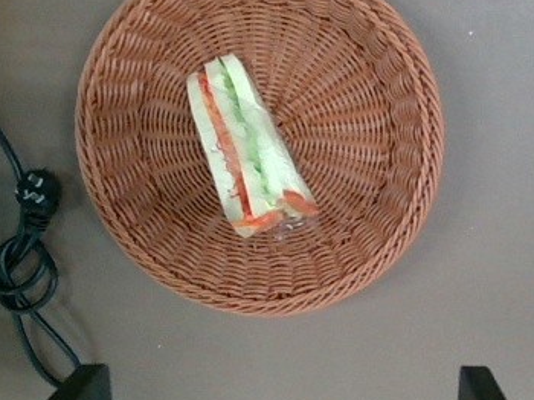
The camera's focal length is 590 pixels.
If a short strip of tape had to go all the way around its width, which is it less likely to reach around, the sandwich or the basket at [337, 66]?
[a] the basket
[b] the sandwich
a
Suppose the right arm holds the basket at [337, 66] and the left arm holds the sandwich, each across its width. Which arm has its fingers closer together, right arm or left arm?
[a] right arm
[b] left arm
b
